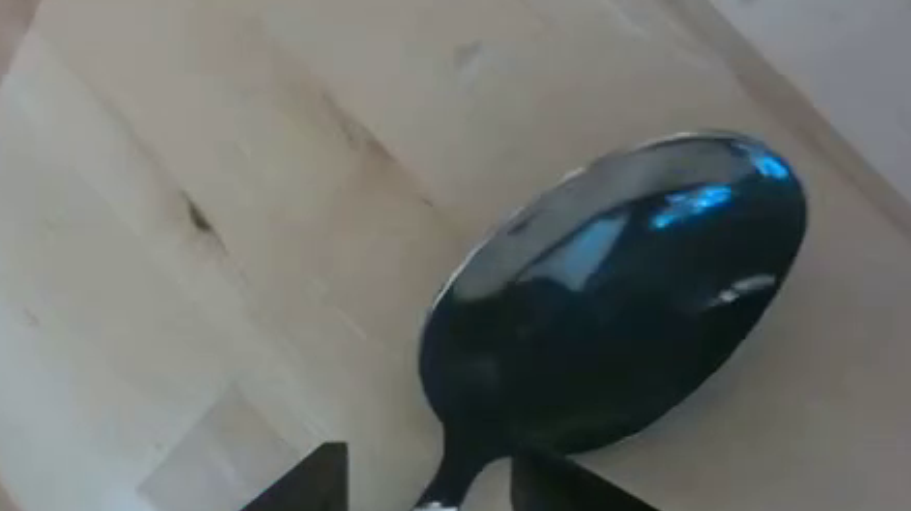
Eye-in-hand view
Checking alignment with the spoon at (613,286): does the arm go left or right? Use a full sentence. With respect to the fingers, the spoon at (613,286) is located on the right.
